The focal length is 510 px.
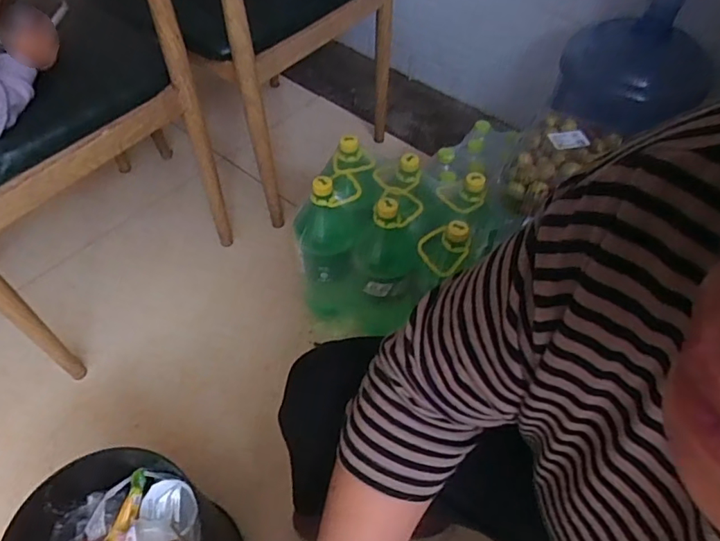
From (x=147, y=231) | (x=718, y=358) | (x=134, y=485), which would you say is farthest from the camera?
(x=147, y=231)

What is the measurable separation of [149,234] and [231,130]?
1.033 ft

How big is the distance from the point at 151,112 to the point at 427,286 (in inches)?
19.28

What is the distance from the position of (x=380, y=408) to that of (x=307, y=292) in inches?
21.96

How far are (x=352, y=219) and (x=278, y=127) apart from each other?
56.0cm

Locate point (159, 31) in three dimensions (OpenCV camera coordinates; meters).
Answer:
(-0.282, -0.336, 0.723)

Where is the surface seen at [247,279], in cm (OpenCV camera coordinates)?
(-24.1, 2.0, 109.8)

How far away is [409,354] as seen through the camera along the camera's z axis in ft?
1.167

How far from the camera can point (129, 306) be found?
1.047m

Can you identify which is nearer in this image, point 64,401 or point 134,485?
point 134,485

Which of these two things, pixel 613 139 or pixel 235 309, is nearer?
pixel 613 139

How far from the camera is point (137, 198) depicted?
1236 mm

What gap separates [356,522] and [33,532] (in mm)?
484

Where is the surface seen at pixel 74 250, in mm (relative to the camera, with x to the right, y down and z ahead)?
(-628, -43, 1127)

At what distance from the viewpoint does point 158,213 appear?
1.216 metres

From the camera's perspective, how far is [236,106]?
1161 millimetres

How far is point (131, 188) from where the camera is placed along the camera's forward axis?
1.249 metres

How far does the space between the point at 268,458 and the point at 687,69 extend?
0.976 metres

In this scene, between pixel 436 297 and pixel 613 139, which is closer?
pixel 436 297

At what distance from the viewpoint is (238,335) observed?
1000 mm

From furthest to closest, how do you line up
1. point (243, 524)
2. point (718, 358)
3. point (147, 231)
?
point (147, 231) → point (243, 524) → point (718, 358)

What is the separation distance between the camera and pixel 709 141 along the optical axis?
0.653 ft

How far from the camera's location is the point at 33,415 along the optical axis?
2.937 ft
